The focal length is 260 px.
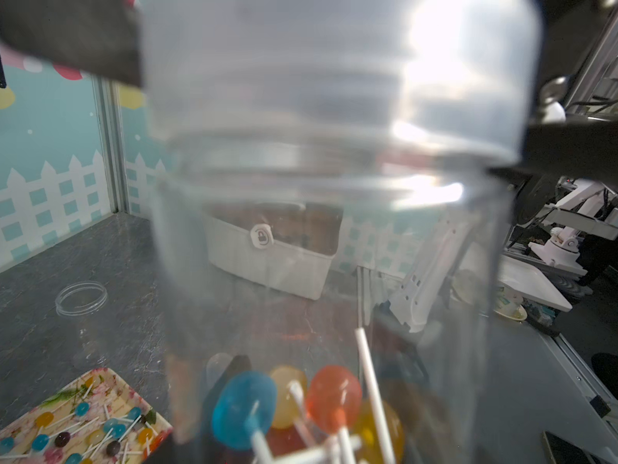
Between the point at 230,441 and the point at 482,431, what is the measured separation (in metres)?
0.57

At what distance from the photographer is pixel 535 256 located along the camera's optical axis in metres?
1.14

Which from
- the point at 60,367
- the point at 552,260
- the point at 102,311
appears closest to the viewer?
the point at 60,367

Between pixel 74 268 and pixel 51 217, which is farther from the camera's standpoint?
pixel 51 217

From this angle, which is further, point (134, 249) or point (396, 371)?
point (134, 249)

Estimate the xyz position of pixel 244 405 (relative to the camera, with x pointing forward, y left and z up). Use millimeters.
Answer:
(75, 18, -46)

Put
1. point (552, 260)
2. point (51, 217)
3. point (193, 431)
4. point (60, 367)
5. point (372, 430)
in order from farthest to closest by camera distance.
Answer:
point (552, 260) → point (51, 217) → point (60, 367) → point (193, 431) → point (372, 430)

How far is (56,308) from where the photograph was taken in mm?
476

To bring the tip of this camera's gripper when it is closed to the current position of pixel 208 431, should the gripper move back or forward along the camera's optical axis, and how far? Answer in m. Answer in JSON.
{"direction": "back", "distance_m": 0.033}

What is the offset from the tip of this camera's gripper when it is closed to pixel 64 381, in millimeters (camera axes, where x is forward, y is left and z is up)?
(291, 352, -151)

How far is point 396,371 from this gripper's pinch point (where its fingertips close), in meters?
0.44

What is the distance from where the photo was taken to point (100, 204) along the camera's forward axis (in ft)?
2.45

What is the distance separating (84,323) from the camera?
46.3 centimetres

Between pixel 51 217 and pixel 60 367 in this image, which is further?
pixel 51 217

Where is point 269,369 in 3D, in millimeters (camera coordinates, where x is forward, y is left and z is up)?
(363, 54, -176)

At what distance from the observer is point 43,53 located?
0.203ft

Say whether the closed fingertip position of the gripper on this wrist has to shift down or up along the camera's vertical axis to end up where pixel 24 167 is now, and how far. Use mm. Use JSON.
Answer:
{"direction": "up", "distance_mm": 173}

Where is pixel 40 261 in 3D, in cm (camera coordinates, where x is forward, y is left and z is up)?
(55.5, 55.5, -5.6)

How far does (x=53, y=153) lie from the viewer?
59.4 cm

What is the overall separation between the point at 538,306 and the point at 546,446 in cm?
41.8

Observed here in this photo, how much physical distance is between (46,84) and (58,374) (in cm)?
53.2

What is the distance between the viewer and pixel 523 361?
0.60 metres

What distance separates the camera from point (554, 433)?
18.03 inches

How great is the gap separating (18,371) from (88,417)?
0.14 metres

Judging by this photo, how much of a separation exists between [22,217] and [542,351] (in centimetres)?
123.6

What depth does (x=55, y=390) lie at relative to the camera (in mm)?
376

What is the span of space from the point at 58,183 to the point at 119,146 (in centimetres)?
16.9
